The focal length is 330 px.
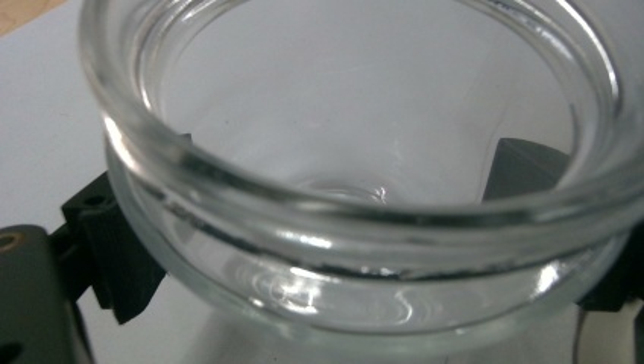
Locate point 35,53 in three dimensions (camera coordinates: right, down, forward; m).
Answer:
(-0.176, -0.079, 0.201)

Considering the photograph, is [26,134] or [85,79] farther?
[85,79]

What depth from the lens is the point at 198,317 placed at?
120mm

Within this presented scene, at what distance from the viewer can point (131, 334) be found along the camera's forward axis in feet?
0.382

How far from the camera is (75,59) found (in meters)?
0.199

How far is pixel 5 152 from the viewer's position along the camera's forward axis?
0.160 metres

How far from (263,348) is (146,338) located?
0.172 ft

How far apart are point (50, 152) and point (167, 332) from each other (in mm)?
113

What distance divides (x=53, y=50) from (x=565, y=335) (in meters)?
0.289

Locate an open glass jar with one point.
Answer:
(357, 188)

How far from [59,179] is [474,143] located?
0.203m

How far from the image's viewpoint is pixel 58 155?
15.9 centimetres

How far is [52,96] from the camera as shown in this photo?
7.14 inches

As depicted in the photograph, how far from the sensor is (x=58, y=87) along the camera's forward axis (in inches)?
7.30

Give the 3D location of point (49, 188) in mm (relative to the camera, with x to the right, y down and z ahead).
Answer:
(-124, 3, 149)

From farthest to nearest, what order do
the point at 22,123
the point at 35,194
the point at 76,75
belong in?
the point at 76,75
the point at 22,123
the point at 35,194

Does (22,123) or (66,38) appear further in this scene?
(66,38)

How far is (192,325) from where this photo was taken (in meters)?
0.118
